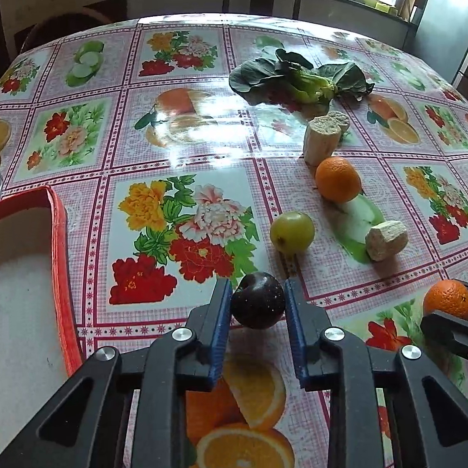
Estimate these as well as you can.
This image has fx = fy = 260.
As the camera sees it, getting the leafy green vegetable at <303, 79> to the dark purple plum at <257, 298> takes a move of 0.05 m left, 0.18 m down and 0.13 m back.
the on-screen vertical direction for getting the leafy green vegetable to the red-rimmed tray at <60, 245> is down
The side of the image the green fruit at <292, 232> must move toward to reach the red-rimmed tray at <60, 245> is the left.
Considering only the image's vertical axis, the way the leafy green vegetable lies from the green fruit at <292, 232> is up.
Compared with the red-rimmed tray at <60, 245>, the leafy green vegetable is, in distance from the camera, farther.
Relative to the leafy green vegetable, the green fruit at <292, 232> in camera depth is closer.
